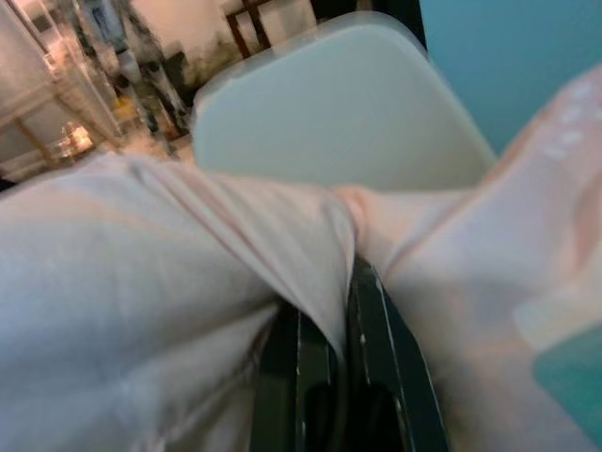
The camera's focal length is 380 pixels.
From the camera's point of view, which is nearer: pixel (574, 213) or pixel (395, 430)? pixel (395, 430)
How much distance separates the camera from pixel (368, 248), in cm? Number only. 10.2
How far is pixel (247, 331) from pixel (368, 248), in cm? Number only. 3.9
